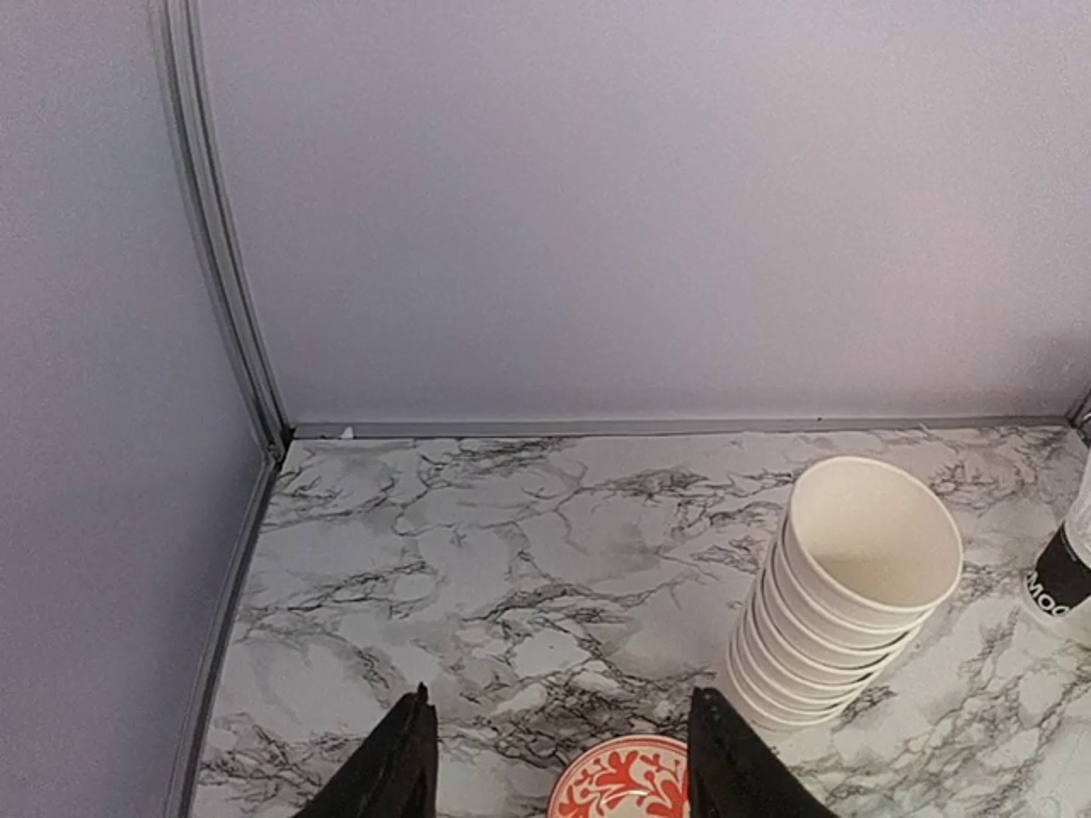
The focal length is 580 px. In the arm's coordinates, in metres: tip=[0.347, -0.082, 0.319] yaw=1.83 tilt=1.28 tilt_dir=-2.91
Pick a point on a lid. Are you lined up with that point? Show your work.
Lid: at (631, 776)
Spot straight below the gripper: below the image
Gap right in the image ≈ 0.064 m
Gap up in the image ≈ 0.057 m
Image right, in the arm's axes = (cos(yaw), sin(yaw)) = (cos(1.83), sin(1.83)) = (-0.256, 0.967)
Image up, in the arm's axes = (-sin(yaw), cos(yaw)) = (-0.967, -0.256)
Move = gap right × image right + gap up × image up = 0.064 × (-0.256, 0.967) + 0.057 × (-0.967, -0.256) = (-0.072, 0.047) m
Target = tip + move = (0.347, -0.082) + (-0.072, 0.047) = (0.275, -0.035) m
Length of the move = √((-0.072)² + 0.047²) = 0.086 m
Lined up (within 0.02 m)? 0.086 ≥ 0.02, so no
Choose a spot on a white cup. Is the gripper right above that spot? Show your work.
White cup: at (873, 544)
Spot straight below the gripper: below the image
Gap right in the image ≈ 0.182 m
Gap up in the image ≈ 0.130 m
Image right, in the arm's axes = (cos(yaw), sin(yaw)) = (cos(1.83), sin(1.83)) = (-0.256, 0.967)
Image up, in the arm's axes = (-sin(yaw), cos(yaw)) = (-0.967, -0.256)
Move = gap right × image right + gap up × image up = 0.182 × (-0.256, 0.967) + 0.130 × (-0.967, -0.256) = (-0.172, 0.143) m
Target = tip + move = (0.347, -0.082) + (-0.172, 0.143) = (0.175, 0.061) m
Length of the move = √((-0.172)² + 0.143²) = 0.224 m
Lined up (within 0.02 m)? 0.224 ≥ 0.02, so no
